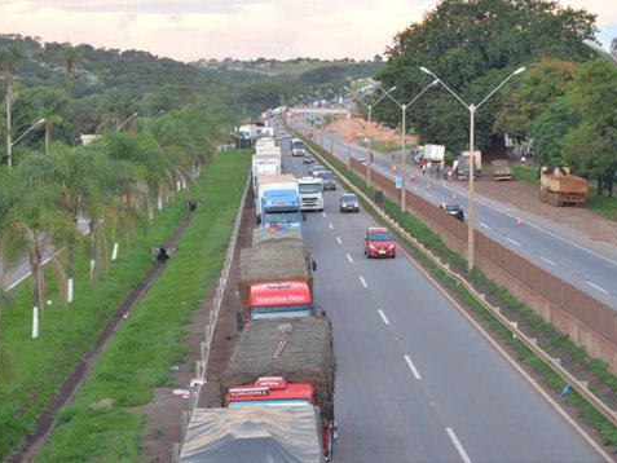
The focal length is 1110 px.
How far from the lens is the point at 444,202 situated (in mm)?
79241

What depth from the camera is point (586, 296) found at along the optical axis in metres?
30.2

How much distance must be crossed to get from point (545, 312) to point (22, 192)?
1622 cm

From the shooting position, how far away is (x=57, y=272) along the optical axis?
35558 mm

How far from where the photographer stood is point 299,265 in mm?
34789

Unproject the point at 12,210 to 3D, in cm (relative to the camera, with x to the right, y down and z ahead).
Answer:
(-832, -60, 3125)

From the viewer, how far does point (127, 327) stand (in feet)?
125

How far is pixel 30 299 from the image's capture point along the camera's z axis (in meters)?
42.1

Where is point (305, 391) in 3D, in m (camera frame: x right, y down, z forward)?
(-0.05, 3.02, 20.96)

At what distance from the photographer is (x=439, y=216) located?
56.7 meters

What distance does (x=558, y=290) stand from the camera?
3318cm

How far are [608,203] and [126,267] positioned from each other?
37.1 meters

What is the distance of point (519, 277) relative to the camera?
3840 centimetres

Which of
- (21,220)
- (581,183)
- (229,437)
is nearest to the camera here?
(229,437)

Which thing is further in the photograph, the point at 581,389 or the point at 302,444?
the point at 581,389

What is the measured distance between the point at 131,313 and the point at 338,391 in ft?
54.2

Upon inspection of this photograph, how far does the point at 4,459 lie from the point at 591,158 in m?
55.5

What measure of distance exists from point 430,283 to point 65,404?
19288 mm

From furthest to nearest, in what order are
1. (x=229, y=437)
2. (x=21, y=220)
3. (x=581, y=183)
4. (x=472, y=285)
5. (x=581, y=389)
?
1. (x=581, y=183)
2. (x=472, y=285)
3. (x=21, y=220)
4. (x=581, y=389)
5. (x=229, y=437)

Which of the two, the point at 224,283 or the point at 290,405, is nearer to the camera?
the point at 290,405

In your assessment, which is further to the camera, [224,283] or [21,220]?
[224,283]

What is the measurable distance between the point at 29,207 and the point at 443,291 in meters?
17.3

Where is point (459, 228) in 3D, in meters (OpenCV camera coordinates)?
(6.95, -0.15, 50.78)
